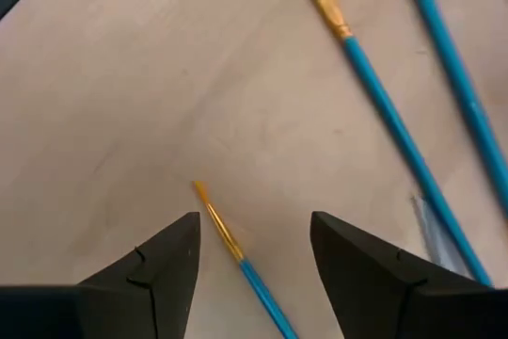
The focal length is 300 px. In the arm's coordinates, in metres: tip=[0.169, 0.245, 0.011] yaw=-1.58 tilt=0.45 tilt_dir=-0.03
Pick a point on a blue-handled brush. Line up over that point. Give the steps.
Blue-handled brush: pixel (238, 250)
Going straight down, the gripper lands at: (249, 219)
Gap right in the image ≈ -0.005 m
Gap up in the image ≈ -0.012 m
Image right, in the arm's axes = (cos(yaw), sin(yaw)) = (cos(-1.58), sin(-1.58)) = (-0.009, -1.000)
Image up, in the arm's axes = (-sin(yaw), cos(yaw)) = (1.000, -0.009)
Move = gap right * image right + gap up * image up = -0.005 * (-0.009, -1.000) + (-0.012) * (1.000, -0.009) = (-0.012, 0.005) m
New position = tip + move = (0.169, 0.245) + (-0.012, 0.005) = (0.157, 0.250) m
Distance to move = sqrt((-0.012)^2 + 0.005^2) = 0.013 m
Lined up already (within 0.02 m)? 0.013 < 0.02, so yes
